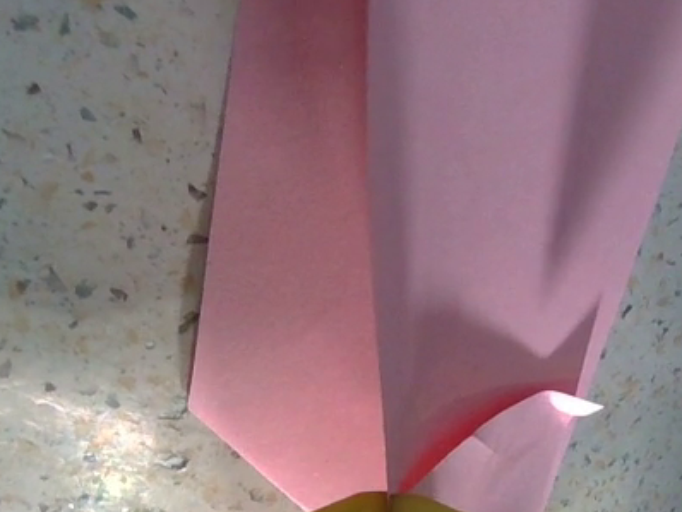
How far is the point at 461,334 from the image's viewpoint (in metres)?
0.131

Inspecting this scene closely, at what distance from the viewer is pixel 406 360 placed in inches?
5.02

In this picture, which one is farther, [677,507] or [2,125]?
[677,507]

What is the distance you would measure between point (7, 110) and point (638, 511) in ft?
0.629

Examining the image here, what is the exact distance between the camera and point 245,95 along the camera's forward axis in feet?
0.333

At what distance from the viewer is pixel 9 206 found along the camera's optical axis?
0.095 m

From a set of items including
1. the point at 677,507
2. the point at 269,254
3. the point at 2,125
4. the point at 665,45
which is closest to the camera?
the point at 2,125

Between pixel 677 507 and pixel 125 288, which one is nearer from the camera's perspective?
pixel 125 288

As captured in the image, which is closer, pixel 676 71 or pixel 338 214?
pixel 338 214

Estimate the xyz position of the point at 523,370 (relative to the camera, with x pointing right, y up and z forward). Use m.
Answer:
(0.040, -0.025, 0.143)

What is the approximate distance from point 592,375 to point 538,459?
0.079 ft

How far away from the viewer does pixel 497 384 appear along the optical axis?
0.141m

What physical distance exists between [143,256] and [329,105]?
0.122 ft

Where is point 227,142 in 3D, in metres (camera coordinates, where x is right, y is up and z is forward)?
(-0.017, 0.017, 0.103)

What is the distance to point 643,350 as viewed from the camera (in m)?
0.165

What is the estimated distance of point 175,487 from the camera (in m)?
0.121

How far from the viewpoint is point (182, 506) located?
12.3 cm

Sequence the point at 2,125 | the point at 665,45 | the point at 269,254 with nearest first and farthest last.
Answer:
the point at 2,125, the point at 269,254, the point at 665,45

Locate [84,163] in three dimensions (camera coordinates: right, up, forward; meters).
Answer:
(-0.036, 0.013, 0.097)

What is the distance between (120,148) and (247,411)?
0.052 metres

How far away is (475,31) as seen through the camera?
0.368ft

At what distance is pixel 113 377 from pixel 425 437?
63 millimetres

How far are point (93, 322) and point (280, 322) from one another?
0.030 metres
